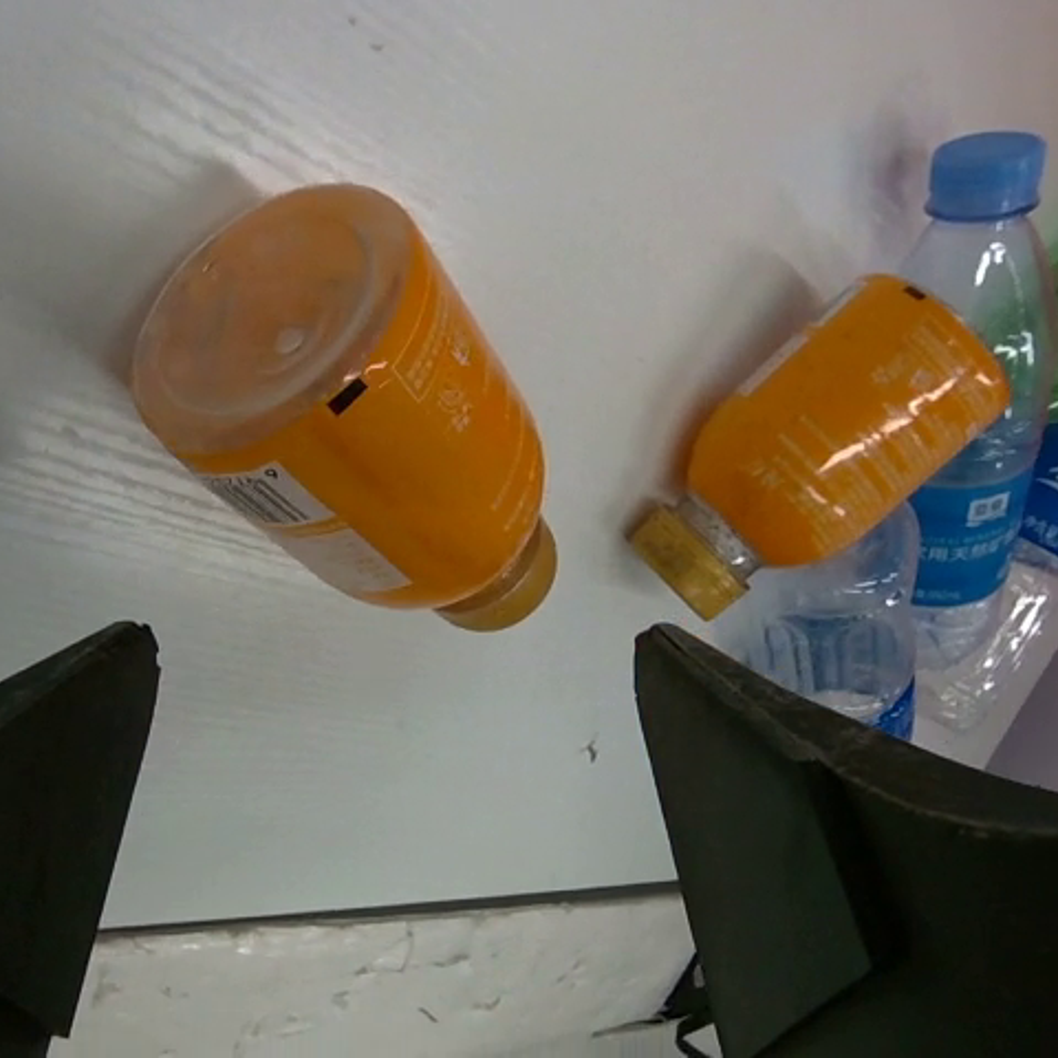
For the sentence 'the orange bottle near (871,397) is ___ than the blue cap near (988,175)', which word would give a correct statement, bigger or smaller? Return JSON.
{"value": "bigger"}
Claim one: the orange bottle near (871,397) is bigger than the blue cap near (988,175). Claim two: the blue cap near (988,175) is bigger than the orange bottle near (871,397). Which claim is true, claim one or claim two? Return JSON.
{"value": "claim one"}
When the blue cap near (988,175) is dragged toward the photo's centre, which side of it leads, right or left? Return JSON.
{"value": "left"}
